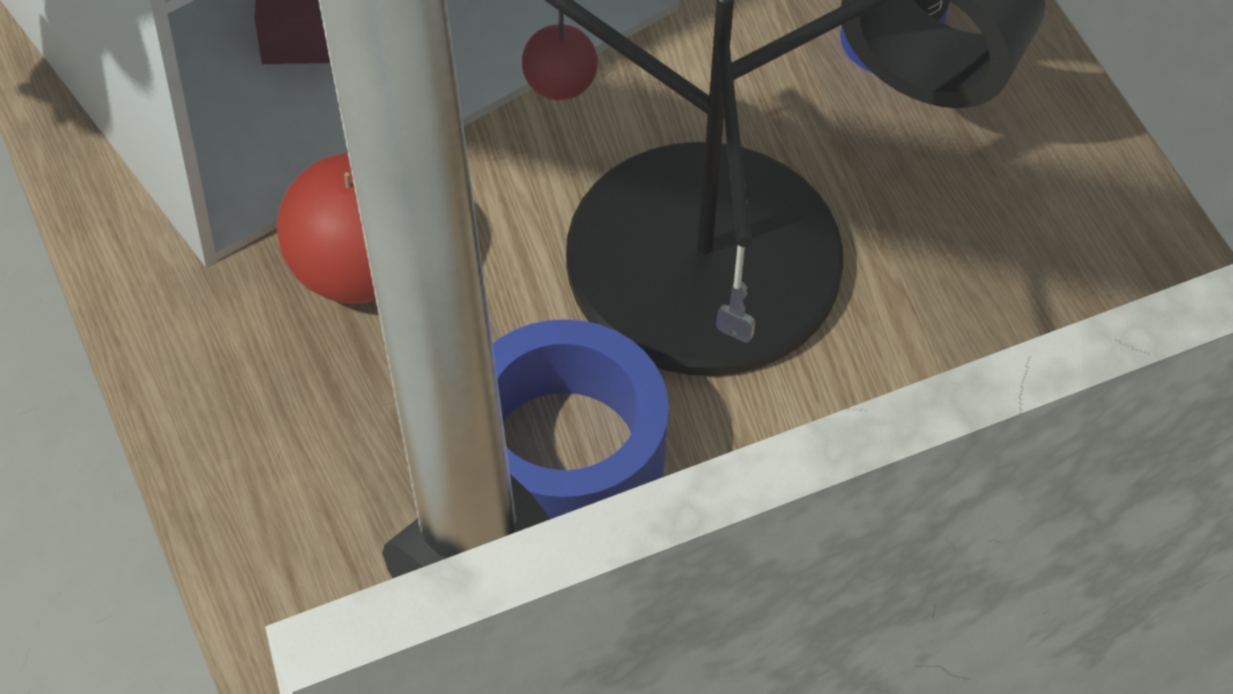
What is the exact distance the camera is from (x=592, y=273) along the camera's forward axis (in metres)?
1.35

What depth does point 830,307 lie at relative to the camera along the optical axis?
1351 millimetres

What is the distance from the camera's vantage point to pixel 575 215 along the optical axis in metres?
1.38

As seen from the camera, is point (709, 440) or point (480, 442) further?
point (709, 440)

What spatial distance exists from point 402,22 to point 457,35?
0.61 metres

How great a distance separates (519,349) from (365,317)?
111 millimetres

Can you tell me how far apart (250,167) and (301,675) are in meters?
0.80

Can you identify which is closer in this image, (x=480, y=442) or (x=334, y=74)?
(x=334, y=74)

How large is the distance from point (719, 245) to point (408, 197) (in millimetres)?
467

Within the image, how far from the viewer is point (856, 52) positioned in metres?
1.37

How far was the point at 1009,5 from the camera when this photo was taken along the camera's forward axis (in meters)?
1.30

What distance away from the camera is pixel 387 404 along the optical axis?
1321mm

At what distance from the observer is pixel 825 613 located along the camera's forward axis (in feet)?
2.38

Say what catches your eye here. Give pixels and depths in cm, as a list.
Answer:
- key (736, 316): 119.5 cm

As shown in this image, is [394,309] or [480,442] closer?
[394,309]

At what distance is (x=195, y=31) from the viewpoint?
4.761ft

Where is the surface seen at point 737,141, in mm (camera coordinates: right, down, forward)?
(57, -97, 1168)

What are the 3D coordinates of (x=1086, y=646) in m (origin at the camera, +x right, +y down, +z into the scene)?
(0.160, 0.102, 0.843)
